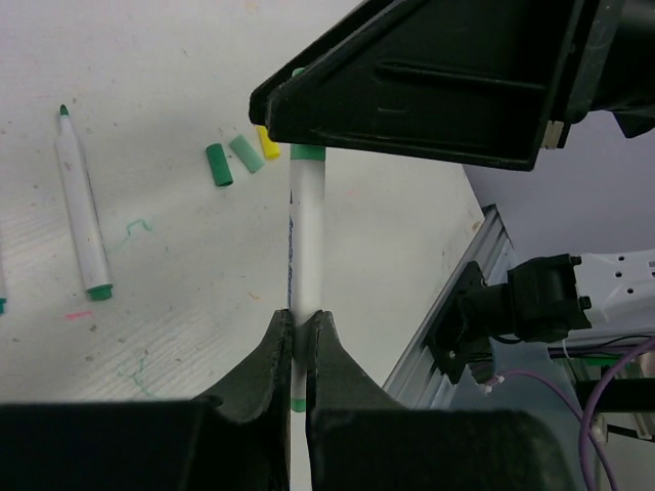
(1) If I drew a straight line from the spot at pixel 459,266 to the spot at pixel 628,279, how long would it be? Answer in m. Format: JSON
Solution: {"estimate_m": 0.216}
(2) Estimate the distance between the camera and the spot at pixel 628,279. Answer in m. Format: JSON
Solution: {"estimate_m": 0.386}
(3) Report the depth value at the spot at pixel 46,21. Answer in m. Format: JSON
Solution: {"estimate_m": 0.232}
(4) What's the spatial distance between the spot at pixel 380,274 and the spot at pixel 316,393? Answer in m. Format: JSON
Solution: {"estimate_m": 0.354}
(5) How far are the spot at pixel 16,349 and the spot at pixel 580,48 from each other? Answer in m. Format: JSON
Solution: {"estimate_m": 0.257}
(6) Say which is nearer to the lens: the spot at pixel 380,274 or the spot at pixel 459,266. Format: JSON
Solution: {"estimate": "spot at pixel 380,274"}
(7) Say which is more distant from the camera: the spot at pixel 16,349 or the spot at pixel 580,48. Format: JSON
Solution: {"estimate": "spot at pixel 16,349"}
